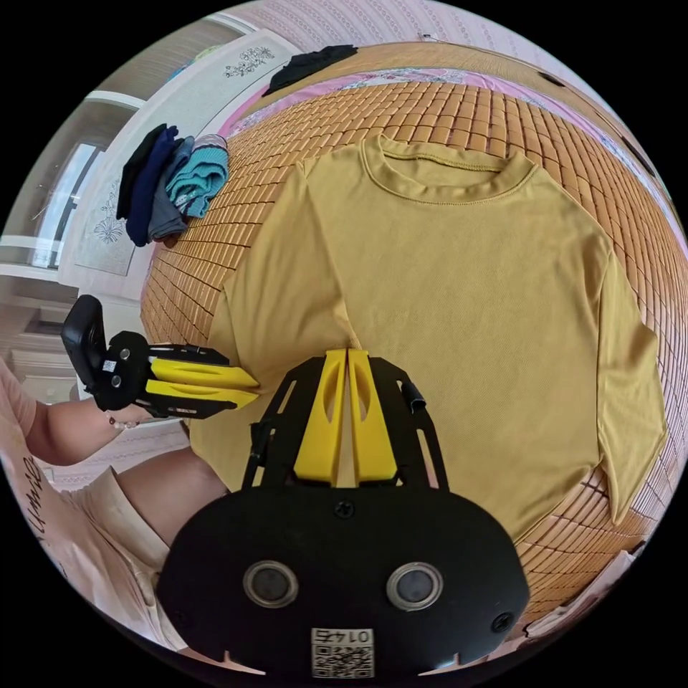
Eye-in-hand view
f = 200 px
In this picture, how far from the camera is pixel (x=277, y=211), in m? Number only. 0.270
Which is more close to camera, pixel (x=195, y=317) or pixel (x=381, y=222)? pixel (x=381, y=222)
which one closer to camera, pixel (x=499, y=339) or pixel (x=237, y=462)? pixel (x=499, y=339)
